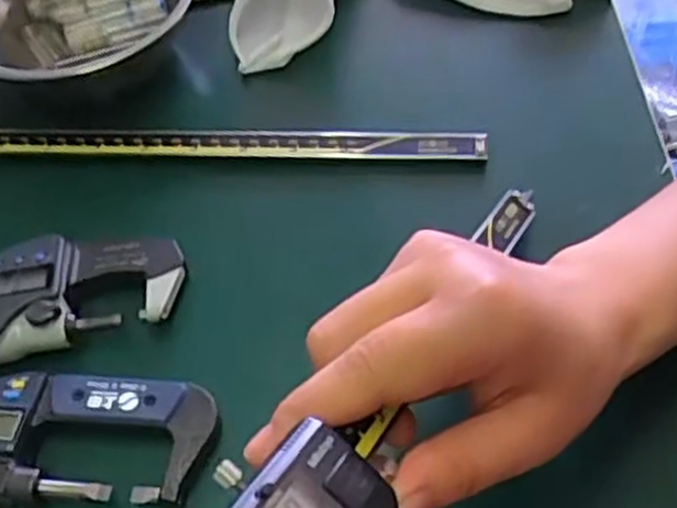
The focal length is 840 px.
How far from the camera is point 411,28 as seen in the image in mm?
481

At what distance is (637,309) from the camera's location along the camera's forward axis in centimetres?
27.5

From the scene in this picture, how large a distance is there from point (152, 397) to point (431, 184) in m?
0.168

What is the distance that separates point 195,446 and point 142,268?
3.62 inches

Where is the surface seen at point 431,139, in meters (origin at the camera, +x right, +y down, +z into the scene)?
(0.046, -0.057, 0.413)

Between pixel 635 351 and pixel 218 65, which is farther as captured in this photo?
pixel 218 65

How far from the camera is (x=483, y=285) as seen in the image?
23.0cm

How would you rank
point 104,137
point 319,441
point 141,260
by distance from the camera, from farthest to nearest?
point 104,137
point 141,260
point 319,441

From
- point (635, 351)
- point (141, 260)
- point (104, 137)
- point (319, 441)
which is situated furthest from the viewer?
point (104, 137)

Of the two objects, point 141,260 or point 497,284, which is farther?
point 141,260

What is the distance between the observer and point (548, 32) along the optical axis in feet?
1.521

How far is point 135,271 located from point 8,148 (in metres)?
0.112

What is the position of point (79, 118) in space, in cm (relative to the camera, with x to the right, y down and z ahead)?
(-13.7, -7.2, 45.6)

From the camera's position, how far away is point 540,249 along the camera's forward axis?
0.385 meters

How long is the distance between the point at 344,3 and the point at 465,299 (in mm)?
302

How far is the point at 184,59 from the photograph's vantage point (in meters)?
0.476

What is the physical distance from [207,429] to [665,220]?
0.197 metres

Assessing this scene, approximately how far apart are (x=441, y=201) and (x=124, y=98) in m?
0.182

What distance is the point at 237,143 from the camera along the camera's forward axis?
16.64 inches

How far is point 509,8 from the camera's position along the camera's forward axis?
1.545ft

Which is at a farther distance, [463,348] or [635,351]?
[635,351]

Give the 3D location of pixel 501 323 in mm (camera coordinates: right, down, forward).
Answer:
(45, 19, 228)

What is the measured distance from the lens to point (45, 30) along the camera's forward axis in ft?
1.551
